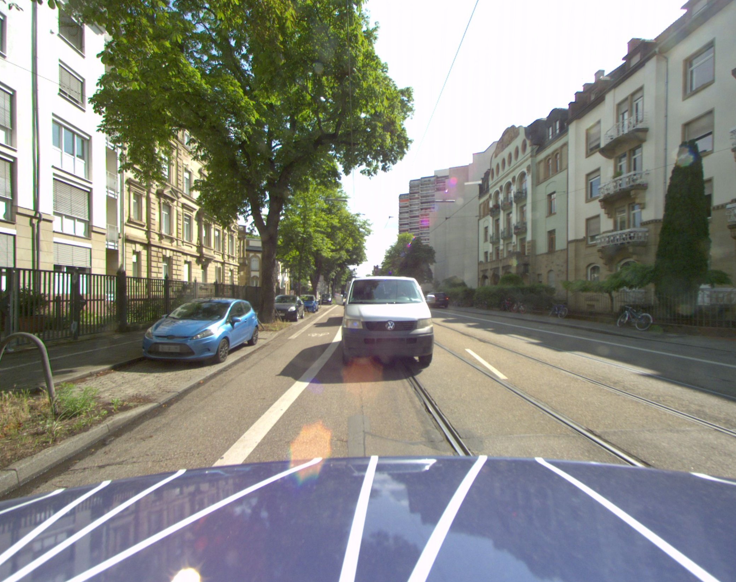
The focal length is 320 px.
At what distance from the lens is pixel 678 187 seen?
40.8ft

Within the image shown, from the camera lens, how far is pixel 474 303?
114ft

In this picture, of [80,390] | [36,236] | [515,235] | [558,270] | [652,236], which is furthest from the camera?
[515,235]

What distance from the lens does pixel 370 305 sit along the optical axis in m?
8.03

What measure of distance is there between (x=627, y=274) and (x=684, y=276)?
2.65m

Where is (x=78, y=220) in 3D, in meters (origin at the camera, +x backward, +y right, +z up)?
(-16.67, -14.62, 3.56)

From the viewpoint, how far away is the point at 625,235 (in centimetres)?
1961

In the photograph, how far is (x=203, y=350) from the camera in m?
6.94

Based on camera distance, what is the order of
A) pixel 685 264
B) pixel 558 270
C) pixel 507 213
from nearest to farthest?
pixel 685 264
pixel 558 270
pixel 507 213

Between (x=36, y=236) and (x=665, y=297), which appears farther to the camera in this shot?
(x=36, y=236)

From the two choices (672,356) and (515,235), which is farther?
(515,235)

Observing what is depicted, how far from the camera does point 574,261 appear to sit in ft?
84.6

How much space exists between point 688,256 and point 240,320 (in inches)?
645

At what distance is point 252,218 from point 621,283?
1694 cm

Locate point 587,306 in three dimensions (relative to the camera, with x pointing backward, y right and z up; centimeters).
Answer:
(-2472, 1723, -122)

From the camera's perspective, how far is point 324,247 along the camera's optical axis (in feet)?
80.5

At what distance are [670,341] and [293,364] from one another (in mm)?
12812

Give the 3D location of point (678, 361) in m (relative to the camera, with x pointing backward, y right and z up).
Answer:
(-7.81, 7.78, -1.77)

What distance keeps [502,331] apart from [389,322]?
30.7 feet

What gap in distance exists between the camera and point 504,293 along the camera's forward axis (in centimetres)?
2618

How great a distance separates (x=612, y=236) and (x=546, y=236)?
31.8ft

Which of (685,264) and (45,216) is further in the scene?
(45,216)

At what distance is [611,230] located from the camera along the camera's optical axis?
2197 cm
